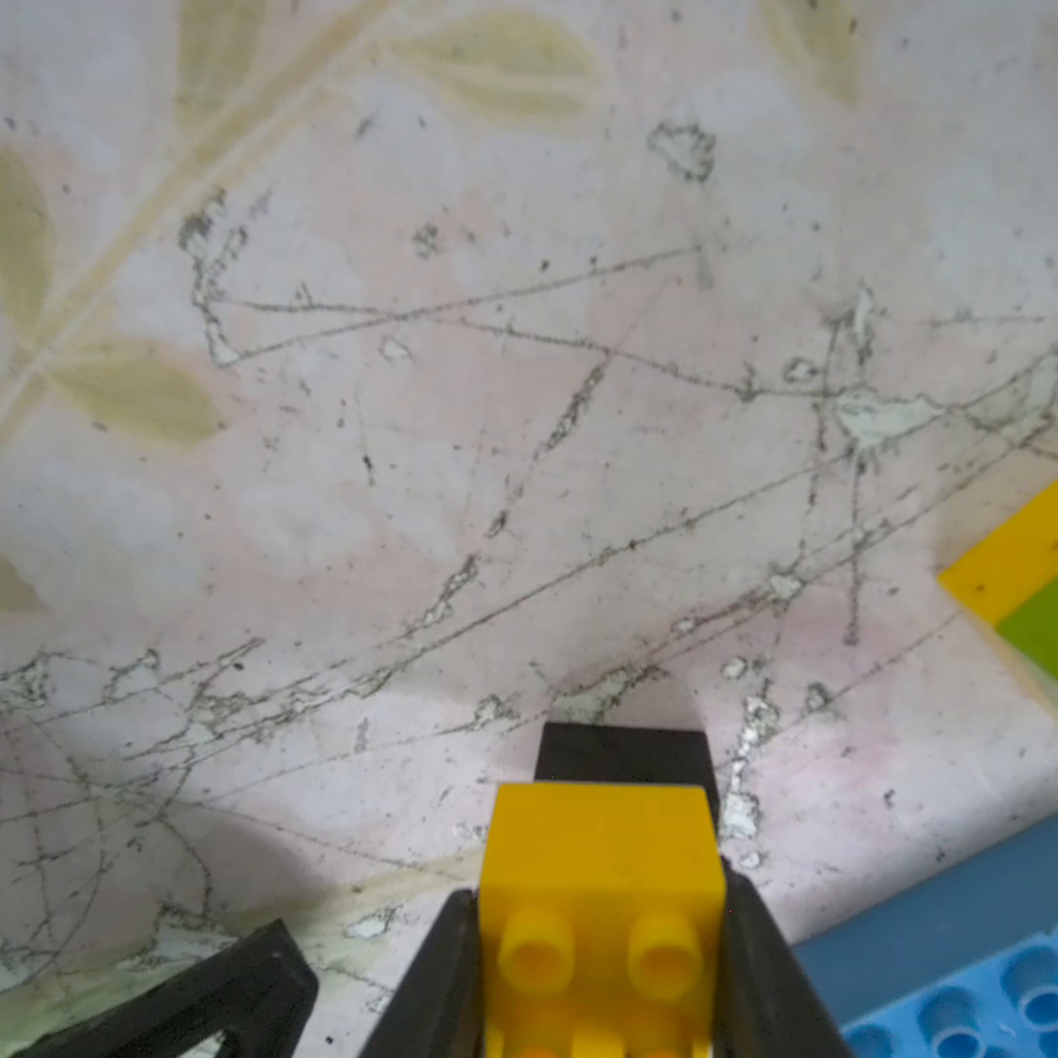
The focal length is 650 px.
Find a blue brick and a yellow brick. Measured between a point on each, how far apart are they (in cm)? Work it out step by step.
Blue brick: pixel (1013, 973), depth ≈ 11.3 cm
Yellow brick: pixel (601, 867), depth ≈ 8.5 cm
Gap across the image ≈ 7.8 cm
Depth gap = 11.3 - 8.5 = 2.8 cm
Straight-line distance = √(gap across the image² + depth gap²) = √(7.8² + 2.8²) = 8.3 cm
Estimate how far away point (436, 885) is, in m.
0.138
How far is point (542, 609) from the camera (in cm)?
11.9
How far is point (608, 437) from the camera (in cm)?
10.9
